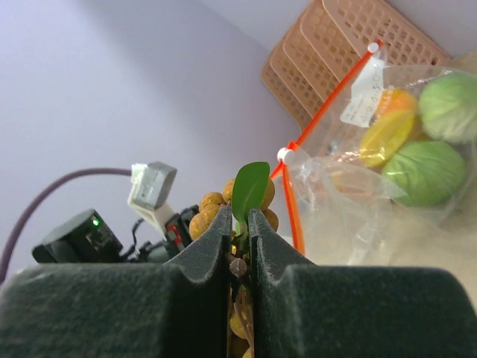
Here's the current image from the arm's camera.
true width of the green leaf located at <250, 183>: 17 mm
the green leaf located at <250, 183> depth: 152 mm
